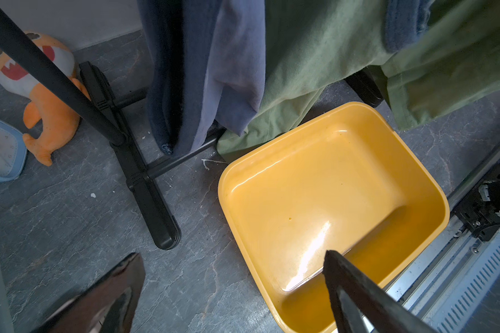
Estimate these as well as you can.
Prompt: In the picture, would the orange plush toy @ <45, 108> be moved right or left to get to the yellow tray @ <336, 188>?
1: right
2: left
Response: 1: right

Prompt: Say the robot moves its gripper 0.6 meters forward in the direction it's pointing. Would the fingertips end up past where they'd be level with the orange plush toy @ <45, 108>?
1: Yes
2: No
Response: 1: Yes

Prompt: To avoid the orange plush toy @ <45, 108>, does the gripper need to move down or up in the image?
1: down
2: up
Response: 1: down

